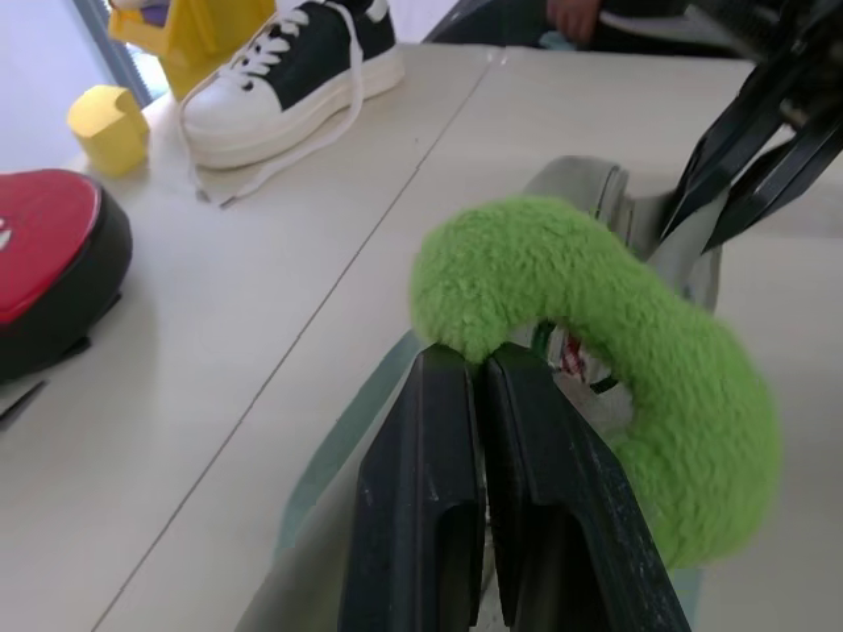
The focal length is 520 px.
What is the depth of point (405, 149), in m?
0.484
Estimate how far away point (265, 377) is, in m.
0.329
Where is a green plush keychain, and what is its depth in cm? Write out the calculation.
Position in the image: (594, 331)
Edge pixels: (451, 218), (764, 510)
Apparent size = sqrt((764 - 451)^2 + (510 - 218)^2) = 428 px
Physical size: about 7.4 cm
Depth = focal length * physical size / apparent size = 520 * 7.4 / 428 = 9.0 cm
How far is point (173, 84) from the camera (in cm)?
58.6
